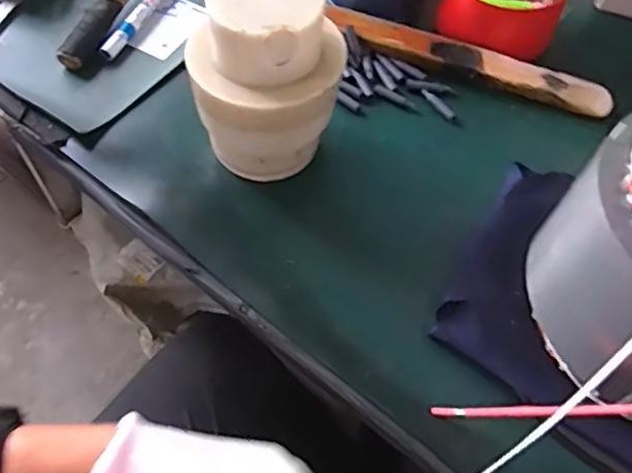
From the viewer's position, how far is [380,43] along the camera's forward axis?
0.574 meters

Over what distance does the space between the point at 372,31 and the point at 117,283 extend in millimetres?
692

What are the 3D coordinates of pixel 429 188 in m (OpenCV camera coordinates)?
(0.092, -0.043, 0.538)

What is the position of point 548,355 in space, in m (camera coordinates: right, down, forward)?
(0.142, 0.072, 0.432)

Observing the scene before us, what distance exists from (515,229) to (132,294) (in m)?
0.760

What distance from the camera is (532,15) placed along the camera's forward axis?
57.1 cm

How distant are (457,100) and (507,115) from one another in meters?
0.044

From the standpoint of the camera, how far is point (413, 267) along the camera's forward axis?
1.623 feet

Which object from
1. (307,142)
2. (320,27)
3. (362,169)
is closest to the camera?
(320,27)

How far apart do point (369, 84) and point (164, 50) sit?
0.654 feet

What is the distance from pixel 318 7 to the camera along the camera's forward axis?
0.392m

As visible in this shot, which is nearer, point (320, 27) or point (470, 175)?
point (320, 27)

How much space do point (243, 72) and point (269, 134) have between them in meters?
0.057

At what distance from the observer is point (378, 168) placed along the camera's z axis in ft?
1.763

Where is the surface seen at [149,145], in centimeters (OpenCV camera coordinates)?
(-14.6, -8.0, 51.9)

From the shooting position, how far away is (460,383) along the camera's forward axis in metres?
0.447

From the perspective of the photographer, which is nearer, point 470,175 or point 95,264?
point 470,175

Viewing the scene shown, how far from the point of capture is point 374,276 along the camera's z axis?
19.10 inches

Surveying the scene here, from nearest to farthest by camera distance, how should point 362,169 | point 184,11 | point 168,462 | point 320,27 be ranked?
point 168,462
point 320,27
point 362,169
point 184,11

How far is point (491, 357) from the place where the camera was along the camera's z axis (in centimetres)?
43.9

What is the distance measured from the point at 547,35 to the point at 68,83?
1.466ft

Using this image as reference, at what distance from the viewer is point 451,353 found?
0.455 m

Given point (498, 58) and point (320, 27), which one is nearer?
point (320, 27)
